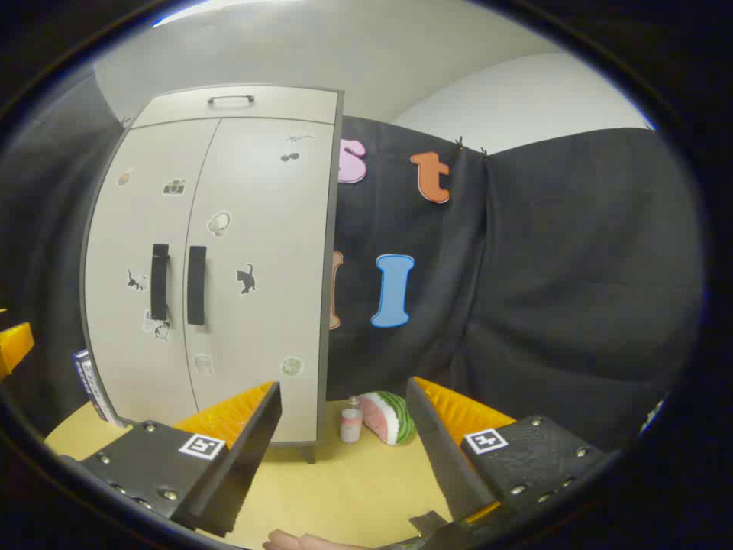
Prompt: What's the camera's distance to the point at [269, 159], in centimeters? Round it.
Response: Its depth is about 39 cm.

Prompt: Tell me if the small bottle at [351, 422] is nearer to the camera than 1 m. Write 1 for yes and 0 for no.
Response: 1

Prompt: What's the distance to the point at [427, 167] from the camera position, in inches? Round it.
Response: The depth is 38 in.

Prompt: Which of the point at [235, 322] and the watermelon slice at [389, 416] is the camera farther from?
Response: The watermelon slice at [389, 416] is deeper.

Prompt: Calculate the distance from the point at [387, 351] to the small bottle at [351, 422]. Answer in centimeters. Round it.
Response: I get 43 cm.

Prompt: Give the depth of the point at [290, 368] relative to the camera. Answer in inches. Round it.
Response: 17 in from the camera.

